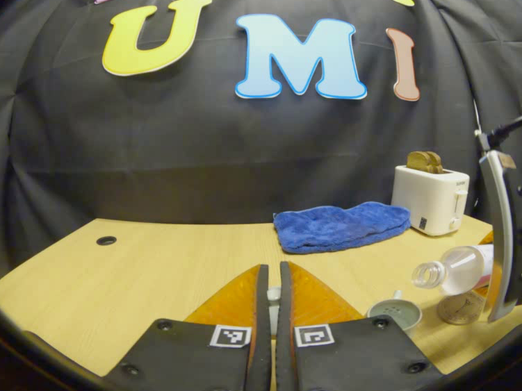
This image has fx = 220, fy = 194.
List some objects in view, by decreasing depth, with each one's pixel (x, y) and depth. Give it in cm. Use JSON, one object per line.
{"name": "colorful letter sign", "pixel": [405, 88], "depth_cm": 67.4}
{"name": "colorful letter sign", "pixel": [329, 43], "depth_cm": 58.5}
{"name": "blue towel", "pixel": [320, 228], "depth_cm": 55.2}
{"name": "white toaster", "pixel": [436, 203], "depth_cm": 45.5}

